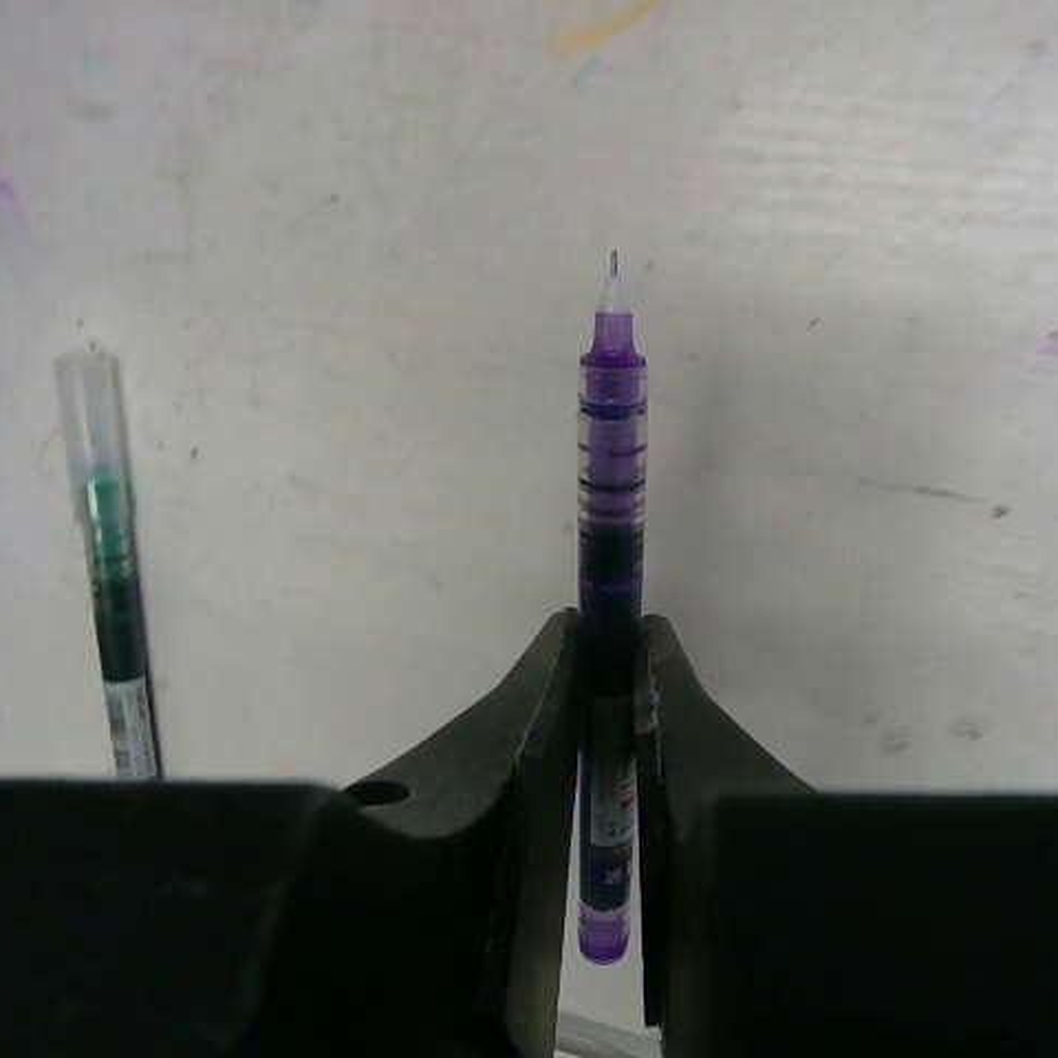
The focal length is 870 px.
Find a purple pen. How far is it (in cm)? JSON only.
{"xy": [611, 369], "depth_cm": 11.5}
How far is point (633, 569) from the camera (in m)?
0.129
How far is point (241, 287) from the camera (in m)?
0.195
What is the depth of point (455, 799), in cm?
7.4
